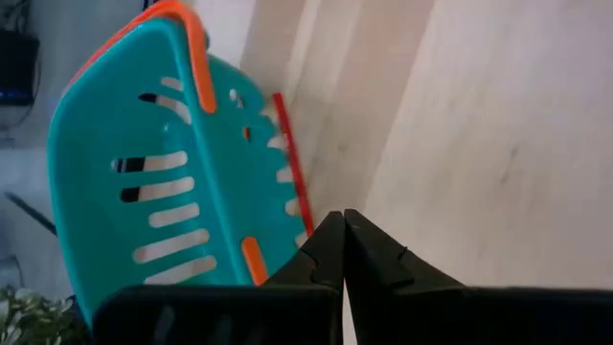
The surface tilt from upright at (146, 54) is 8°.
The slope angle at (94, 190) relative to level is 79°.
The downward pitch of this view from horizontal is 63°.
